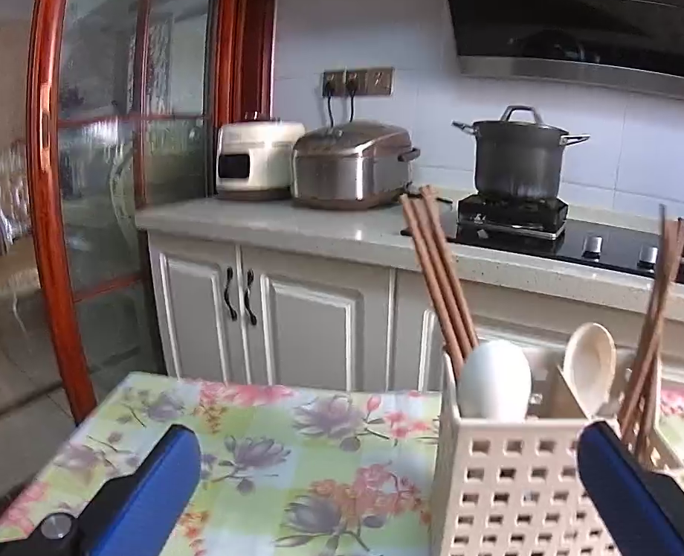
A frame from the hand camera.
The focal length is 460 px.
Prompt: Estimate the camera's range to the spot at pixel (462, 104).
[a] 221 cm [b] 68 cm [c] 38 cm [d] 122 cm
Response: d

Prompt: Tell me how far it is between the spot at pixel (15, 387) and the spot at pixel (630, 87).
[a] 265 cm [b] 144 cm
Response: a

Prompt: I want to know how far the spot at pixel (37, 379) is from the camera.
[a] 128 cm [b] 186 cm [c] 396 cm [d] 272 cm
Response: b

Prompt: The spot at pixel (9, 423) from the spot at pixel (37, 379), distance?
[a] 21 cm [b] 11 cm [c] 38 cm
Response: c

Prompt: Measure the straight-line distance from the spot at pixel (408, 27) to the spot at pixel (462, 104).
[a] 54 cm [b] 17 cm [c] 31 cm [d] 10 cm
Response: c

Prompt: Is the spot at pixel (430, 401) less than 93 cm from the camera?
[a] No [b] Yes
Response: b

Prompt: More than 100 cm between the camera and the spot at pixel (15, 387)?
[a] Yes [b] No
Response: a

